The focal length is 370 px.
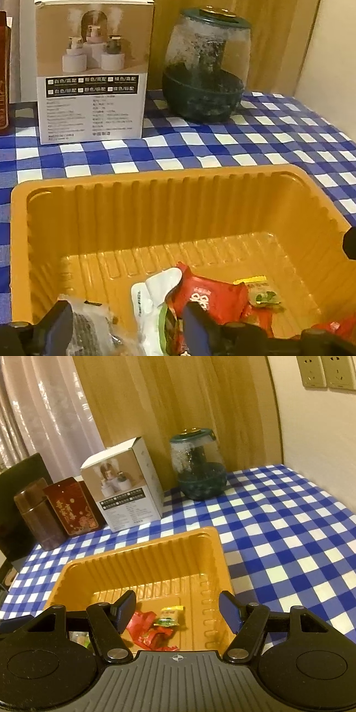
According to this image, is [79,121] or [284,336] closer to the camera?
[284,336]

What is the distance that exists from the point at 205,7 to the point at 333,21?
1.015 feet

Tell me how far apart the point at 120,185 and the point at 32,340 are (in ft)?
0.686

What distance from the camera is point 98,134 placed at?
1.503 ft

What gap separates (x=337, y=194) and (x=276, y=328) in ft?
0.840

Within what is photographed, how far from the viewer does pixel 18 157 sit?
40.3cm

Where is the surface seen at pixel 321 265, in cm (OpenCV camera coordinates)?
(13.3, 7.6, 30.8)

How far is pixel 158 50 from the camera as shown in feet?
1.871

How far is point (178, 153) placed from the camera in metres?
0.469

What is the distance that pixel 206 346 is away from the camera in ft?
0.326

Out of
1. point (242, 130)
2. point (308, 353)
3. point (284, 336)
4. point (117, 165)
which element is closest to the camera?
point (308, 353)

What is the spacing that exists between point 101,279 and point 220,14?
39.1 cm

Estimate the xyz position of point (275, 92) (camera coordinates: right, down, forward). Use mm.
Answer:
(210, -183, 744)

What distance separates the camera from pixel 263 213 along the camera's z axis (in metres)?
0.359

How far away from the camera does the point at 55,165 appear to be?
1.320 feet

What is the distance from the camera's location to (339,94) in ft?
2.162

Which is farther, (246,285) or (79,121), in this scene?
(79,121)

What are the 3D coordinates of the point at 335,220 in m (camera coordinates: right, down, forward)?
(0.141, 0.033, 0.302)

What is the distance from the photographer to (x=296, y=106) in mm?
710

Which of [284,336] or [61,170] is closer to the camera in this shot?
[284,336]

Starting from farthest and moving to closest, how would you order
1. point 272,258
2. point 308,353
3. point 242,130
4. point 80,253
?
point 242,130, point 272,258, point 80,253, point 308,353

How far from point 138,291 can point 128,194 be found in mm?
80

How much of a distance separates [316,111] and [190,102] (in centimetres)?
33.1
